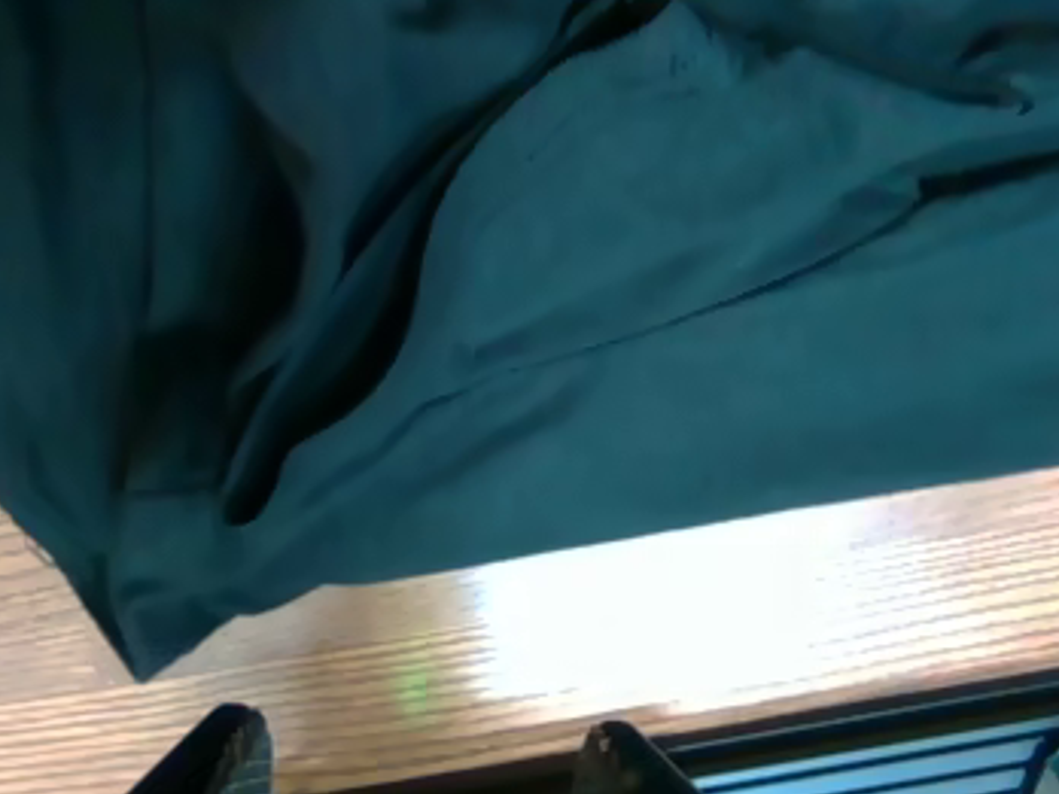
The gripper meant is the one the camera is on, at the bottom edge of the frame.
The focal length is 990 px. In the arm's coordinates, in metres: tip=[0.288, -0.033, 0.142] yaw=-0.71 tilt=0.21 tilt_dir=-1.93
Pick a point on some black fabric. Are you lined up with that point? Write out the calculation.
Black fabric: pixel (491, 208)
Going straight down, the gripper lands at: (377, 144)
Gap right in the image ≈ 0.025 m
Gap up in the image ≈ -0.015 m
Image right, in the arm's axes = (cos(yaw), sin(yaw)) = (cos(-0.71), sin(-0.71)) = (0.758, -0.652)
Image up, in the arm's axes = (-sin(yaw), cos(yaw)) = (0.652, 0.758)
Move = gap right · image right + gap up · image up = 0.025 · (0.758, -0.652) + (-0.015) · (0.652, 0.758) = (0.009, -0.028) m
Target = tip + move = (0.288, -0.033) + (0.009, -0.028) = (0.297, -0.061) m
Distance to move = √(0.009² + (-0.028)²) = 0.029 m
Lined up (within 0.02 m)? 0.029 ≥ 0.02, so no
